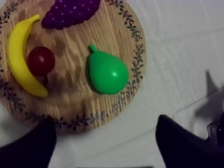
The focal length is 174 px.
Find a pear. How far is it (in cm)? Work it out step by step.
Pixel: (107, 72)
Edges: (88, 64), (126, 84)
Span in pixels = √((126 − 88)² + (84 − 64)²) = 43 px
True span ≈ 7.7 cm
Depth = focal length × true span / span in pixels = 174 × 7.7 / 43 = 31.2 cm
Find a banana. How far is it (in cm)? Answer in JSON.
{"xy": [19, 67], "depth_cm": 27.3}
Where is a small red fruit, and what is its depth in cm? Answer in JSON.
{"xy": [40, 61], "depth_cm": 27.7}
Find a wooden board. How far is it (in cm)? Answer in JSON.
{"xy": [71, 105], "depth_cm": 33.0}
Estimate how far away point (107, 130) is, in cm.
34.7
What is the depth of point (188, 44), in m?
0.41
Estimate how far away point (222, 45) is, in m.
0.45
